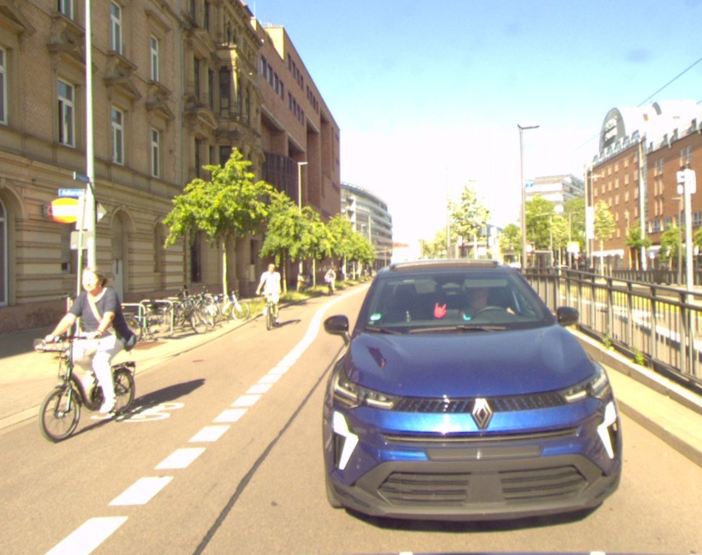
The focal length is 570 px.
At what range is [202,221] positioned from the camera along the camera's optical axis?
23124 millimetres

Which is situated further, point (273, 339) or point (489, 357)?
point (273, 339)

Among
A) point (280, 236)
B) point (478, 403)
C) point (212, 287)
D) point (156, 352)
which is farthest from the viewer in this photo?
point (280, 236)

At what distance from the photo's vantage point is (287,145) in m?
47.0

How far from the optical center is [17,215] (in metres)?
16.0

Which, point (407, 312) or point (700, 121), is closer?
point (407, 312)

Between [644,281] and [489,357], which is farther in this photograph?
[644,281]

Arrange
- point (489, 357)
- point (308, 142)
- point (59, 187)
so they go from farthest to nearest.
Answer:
point (308, 142)
point (59, 187)
point (489, 357)

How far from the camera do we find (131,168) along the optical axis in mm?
21680

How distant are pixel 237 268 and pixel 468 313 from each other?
2839 centimetres

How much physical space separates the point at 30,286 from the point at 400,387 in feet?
51.8

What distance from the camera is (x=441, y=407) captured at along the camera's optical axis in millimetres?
2940

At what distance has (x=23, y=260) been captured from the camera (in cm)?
1609

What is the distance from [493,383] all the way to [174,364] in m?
9.08

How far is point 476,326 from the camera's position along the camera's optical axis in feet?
16.1

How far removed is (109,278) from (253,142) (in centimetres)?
1490

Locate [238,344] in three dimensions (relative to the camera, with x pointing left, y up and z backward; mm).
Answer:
(2574, -1603, -13959)

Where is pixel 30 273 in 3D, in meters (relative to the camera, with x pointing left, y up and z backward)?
(8.51, 0.12, -16.32)

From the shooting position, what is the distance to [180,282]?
2584 cm

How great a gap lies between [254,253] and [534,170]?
25.7 m

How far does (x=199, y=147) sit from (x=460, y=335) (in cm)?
2610

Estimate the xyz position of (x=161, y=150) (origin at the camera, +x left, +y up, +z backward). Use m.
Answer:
(7.70, 5.28, -24.50)

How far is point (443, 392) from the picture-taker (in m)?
3.07
